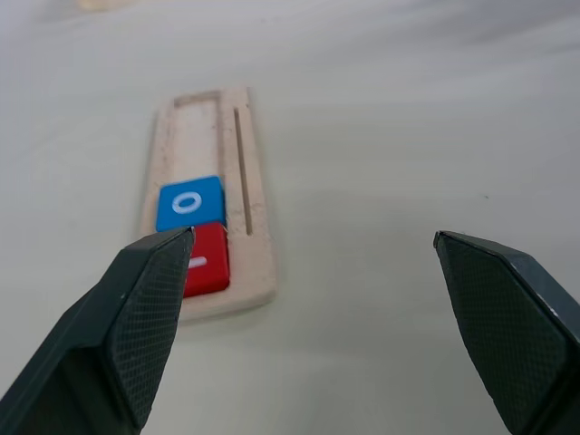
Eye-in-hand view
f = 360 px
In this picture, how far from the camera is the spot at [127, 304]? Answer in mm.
63 mm.
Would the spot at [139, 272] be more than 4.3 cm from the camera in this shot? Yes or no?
Yes
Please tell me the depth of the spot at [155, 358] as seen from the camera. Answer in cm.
Roughly 7.4 cm from the viewpoint.
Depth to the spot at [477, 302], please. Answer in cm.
Looks like 8.2 cm.
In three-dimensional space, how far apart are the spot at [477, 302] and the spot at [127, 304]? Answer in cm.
About 7.5 cm, straight-line.
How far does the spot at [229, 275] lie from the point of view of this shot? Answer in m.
Depth: 0.160 m.
